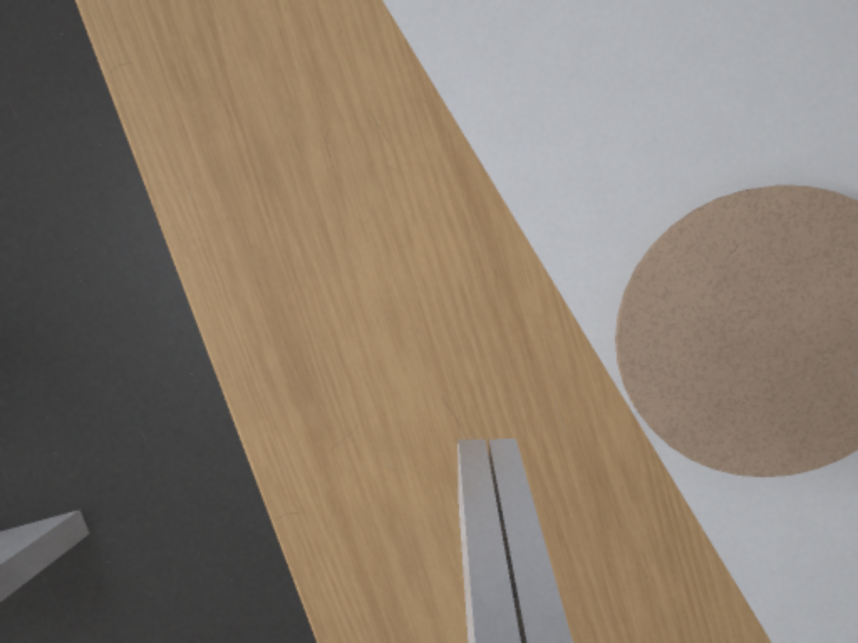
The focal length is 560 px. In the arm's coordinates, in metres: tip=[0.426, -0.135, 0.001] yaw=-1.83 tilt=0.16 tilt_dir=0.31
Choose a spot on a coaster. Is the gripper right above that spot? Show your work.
Coaster: at (749, 332)
Spot straight below the gripper: (485, 373)
Offset right in the picture ≈ 0.080 m
Offset up in the picture ≈ 0.016 m
Picture right, in the arm's axes = (cos(yaw), sin(yaw)) = (cos(-1.83), sin(-1.83)) = (-0.256, -0.967)
Picture up, in the arm's axes = (-sin(yaw), cos(yaw)) = (0.967, -0.256)
Move = offset right × picture right + offset up × picture up = 0.080 × (-0.256, -0.967) + 0.016 × (0.967, -0.256) = (-0.005, -0.081) m
Target = tip + move = (0.426, -0.135) + (-0.005, -0.081) = (0.421, -0.216) m
Length of the move = √((-0.005)² + (-0.081)²) = 0.081 m
Lined up (within 0.02 m)? 0.081 ≥ 0.02, so no
